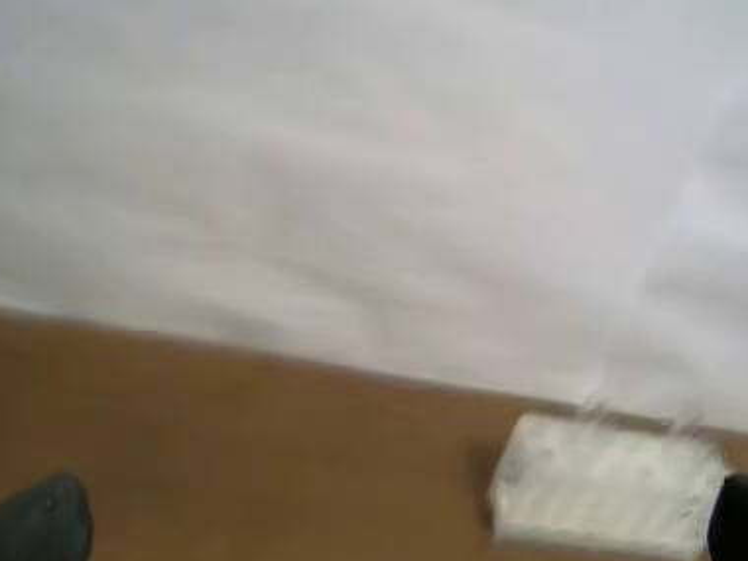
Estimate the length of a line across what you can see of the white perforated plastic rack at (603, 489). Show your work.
Physical size ≈ 10.2 cm
Edges: (599, 550), (617, 427)
Apparent size = √((617 - 599)² + (550 - 427)²) = 124 px
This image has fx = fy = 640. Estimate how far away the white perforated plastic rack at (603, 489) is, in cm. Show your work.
Distance from the camera = focal length × physical size / apparent size = 640 × 10.2 / 124 = 52.6 cm
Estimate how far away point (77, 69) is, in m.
0.498
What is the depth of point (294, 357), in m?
0.651
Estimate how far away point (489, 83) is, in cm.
51.0
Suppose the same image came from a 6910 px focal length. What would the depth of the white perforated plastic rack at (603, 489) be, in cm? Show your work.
Distance from the camera = focal length × physical size / apparent size = 6910 × 10.2 / 124 = 568.4 cm
